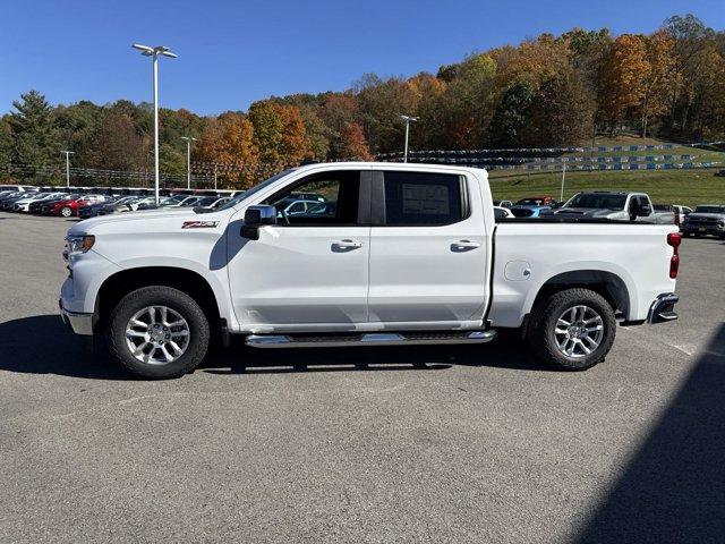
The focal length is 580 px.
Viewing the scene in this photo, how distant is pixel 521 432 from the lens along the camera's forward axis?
4156 mm

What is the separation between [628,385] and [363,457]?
2859 millimetres

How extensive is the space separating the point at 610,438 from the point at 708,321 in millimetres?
5020

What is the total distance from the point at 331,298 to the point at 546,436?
6.83ft

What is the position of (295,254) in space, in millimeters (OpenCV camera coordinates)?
(-583, -152, 4988)

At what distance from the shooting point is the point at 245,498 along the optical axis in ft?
10.5

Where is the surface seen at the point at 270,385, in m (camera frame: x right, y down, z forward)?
(-0.81, 0.99, 5.03)

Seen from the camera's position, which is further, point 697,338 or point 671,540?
point 697,338

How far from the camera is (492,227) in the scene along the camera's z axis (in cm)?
528

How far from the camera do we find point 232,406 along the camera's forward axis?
4535 millimetres

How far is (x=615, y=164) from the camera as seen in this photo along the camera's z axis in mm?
58438

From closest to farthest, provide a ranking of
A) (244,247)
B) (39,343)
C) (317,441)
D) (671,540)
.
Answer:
(671,540)
(317,441)
(244,247)
(39,343)

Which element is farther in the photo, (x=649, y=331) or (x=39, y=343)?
(x=649, y=331)

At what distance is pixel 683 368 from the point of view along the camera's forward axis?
5812mm

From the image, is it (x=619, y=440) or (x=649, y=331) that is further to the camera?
(x=649, y=331)

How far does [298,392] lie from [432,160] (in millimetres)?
67098

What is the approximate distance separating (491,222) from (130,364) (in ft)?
11.3

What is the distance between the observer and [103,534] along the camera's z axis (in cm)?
284

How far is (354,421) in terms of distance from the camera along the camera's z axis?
430 centimetres

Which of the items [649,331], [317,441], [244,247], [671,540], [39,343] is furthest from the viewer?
[649,331]

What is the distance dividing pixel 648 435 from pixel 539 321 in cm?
156

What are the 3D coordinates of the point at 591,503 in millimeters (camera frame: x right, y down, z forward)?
(1284, 1296, 3225)

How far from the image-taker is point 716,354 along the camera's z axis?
6.38m
